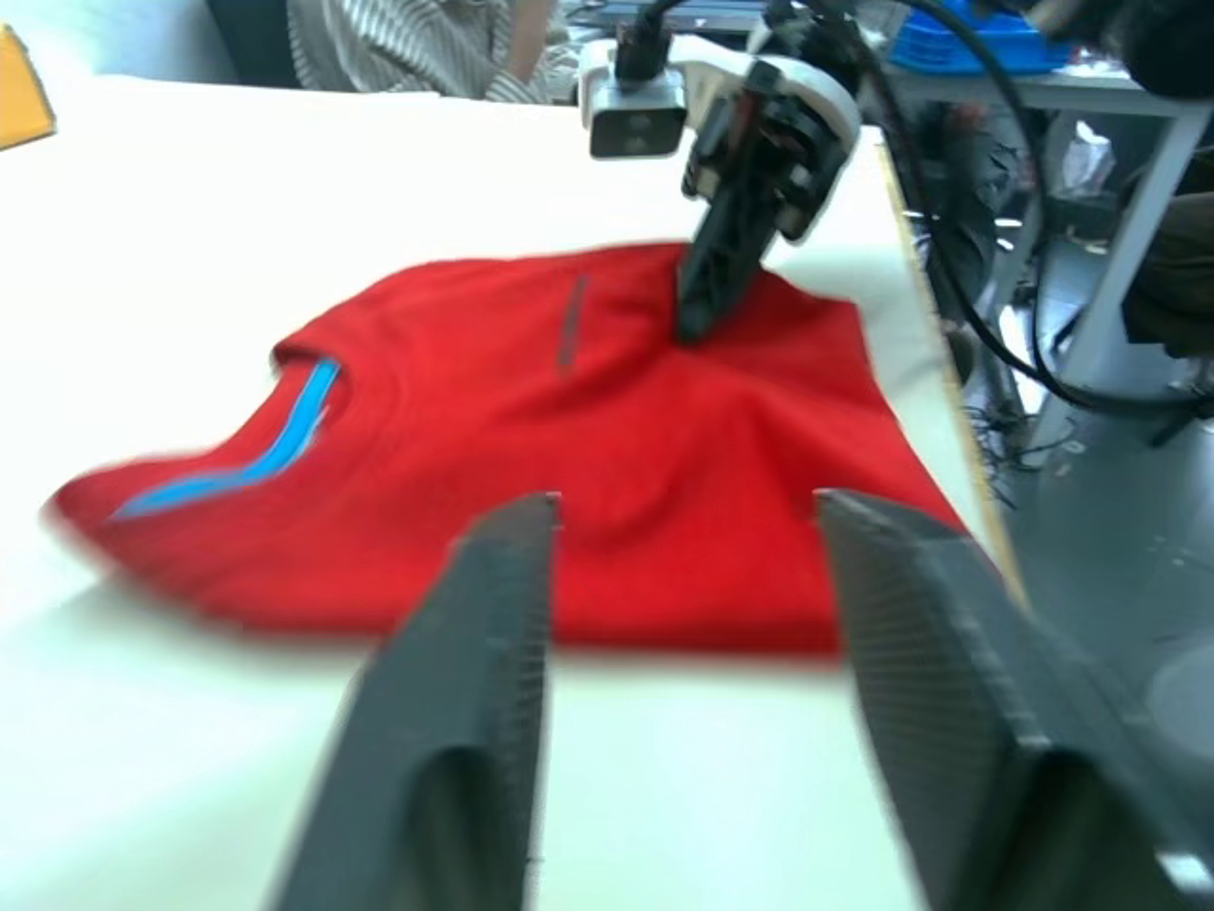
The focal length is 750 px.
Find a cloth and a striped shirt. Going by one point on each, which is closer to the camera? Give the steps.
Cloth: pixel (478, 384), depth ≈ 28.2 cm
Striped shirt: pixel (351, 46), depth ≈ 93.5 cm
Depths: 28.2 < 93.5
Closer to the camera: cloth
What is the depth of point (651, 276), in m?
0.349
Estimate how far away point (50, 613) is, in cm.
19.8
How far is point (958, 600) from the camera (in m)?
0.066
